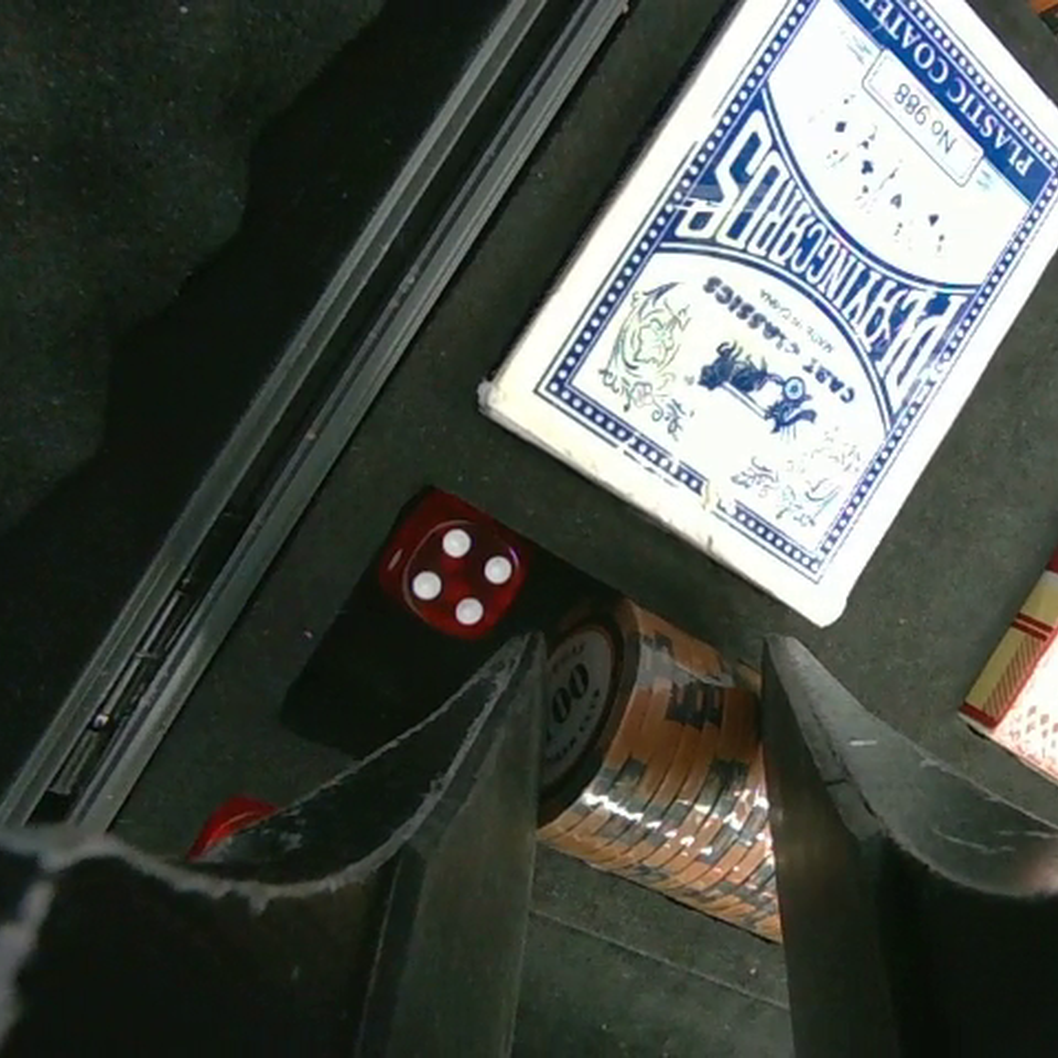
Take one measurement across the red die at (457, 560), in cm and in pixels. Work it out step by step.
Actual size: about 1.9 cm
Edge pixels: (419, 618), (488, 516)
Size in pixels = sqrt((488 - 419)^2 + (618 - 516)^2) = 123 px
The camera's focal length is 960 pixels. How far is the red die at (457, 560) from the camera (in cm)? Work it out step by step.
Distance from the camera = focal length * actual size / size in pixels = 960 * 1.9 / 123 = 14.8 cm
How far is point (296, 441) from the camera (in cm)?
12.4
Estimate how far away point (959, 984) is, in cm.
5.3
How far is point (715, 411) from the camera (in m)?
0.139
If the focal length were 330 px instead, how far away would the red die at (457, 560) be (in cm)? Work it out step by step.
Distance from the camera = focal length * actual size / size in pixels = 330 * 1.9 / 123 = 5.1 cm
